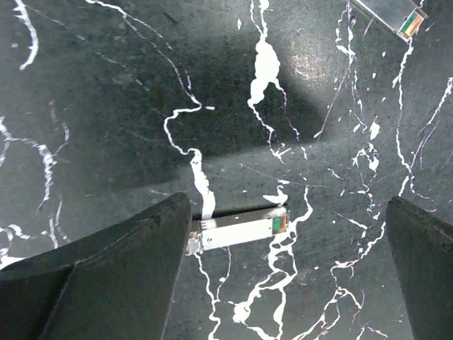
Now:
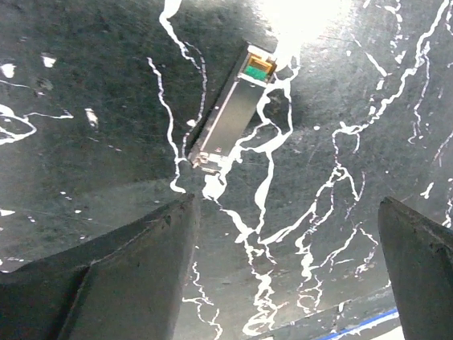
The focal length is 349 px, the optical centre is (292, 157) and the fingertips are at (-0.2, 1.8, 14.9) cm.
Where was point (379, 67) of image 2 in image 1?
[360, 225]
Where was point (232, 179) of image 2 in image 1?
[256, 307]
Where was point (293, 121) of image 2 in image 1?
[297, 267]
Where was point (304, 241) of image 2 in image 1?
out of view
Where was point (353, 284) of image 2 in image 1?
out of view
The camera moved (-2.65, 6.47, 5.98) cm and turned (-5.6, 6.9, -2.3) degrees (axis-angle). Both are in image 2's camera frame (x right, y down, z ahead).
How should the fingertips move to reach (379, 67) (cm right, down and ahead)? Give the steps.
In image 1: (360, 225)
Lens distortion: small
With the camera's turn undone = (360, 225) rotated by (5.6, -6.9, 2.3) degrees = (314, 191)
Shift in y = 191 - 67 = 124 px
Pixels from centre = 191 - 157 = 34 px
Depth = (focal length * move down - pixels from centre * move ahead) / shift = (349 * 6.47 - 34 * 5.98) / 124 = (2258.03 - 203.32) / 124 = 2054.71 / 124 = 16.6 cm
Right of the camera = (x - centre x) * depth / focal length = (379 - 292) * 16.6 / 349 = 4.1 cm
Down from the camera = (y - centre y) * depth / focal length = (67 - 157) * 16.6 / 349 = -4.3 cm
From the fingertips = (right, down, depth) - fingertips = (4.1, -4.3, 16.6) - (-0.2, 1.8, 14.9) = (4.3, -6.1, 1.7) cm
Between the fingers? no
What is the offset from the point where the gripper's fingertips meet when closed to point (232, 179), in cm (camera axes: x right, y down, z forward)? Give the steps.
In image 1: (256, 307)
Lens distortion: small
With the camera's turn undone = (256, 307) rotated by (5.6, -6.9, 2.3) degrees = (210, 268)
Shift in y = 268 - 179 = 89 px
Pixels from centre = 268 - 157 = 111 px
Depth = (focal length * move down - pixels from centre * move ahead) / shift = (349 * 6.47 - 111 * 5.98) / 89 = (2258.03 - 663.78) / 89 = 1594.25 / 89 = 17.9 cm
Right of the camera = (x - centre x) * depth / focal length = (232 - 292) * 17.9 / 349 = -3.1 cm
Down from the camera = (y - centre y) * depth / focal length = (179 - 157) * 17.9 / 349 = 1.1 cm
From the fingertips = (right, down, depth) - fingertips = (-3.1, 1.1, 17.9) - (-0.2, 1.8, 14.9) = (-2.9, -0.7, 3.0) cm
Between the fingers? no
